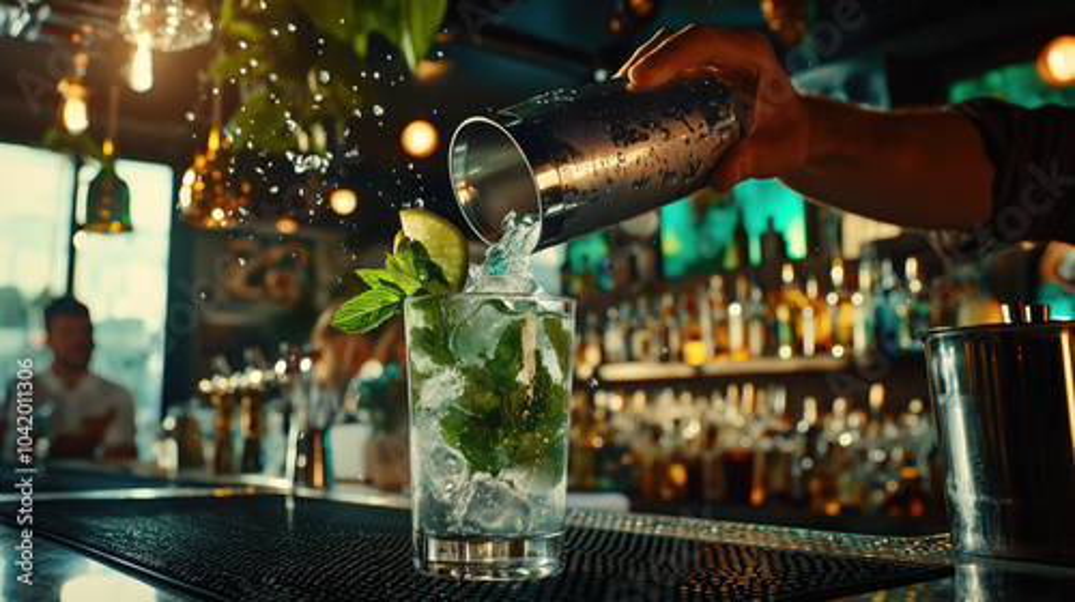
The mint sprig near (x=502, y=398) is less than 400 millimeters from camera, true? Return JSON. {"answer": false}
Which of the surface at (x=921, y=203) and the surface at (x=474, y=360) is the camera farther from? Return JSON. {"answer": "surface at (x=921, y=203)"}
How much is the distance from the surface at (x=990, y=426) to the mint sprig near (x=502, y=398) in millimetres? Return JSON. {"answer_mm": 258}
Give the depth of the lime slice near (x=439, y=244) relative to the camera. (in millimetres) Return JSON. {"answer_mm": 744}
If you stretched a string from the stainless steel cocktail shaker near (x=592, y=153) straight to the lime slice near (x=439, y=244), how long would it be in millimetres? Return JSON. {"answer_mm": 94}
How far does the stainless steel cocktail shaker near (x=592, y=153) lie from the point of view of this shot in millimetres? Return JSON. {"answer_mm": 742}
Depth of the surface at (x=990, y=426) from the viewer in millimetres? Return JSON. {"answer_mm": 733}
